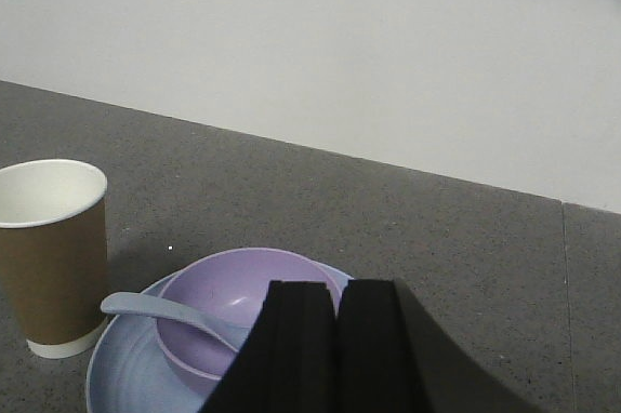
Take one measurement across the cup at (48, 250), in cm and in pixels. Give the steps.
Real span ≈ 14.5 cm
Edges: (48, 160), (49, 357)
Span in pixels = √((49 − 48)² + (357 − 160)²) = 197 px
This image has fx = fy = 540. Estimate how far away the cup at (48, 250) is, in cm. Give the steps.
Distance from the camera = focal length × real span ÷ span in pixels = 540 × 14.5 ÷ 197 = 39.7 cm
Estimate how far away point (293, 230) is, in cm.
56.7
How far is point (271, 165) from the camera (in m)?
0.69
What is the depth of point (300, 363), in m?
0.09
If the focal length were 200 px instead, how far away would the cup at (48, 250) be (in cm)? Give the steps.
Distance from the camera = focal length × real span ÷ span in pixels = 200 × 14.5 ÷ 197 = 14.7 cm
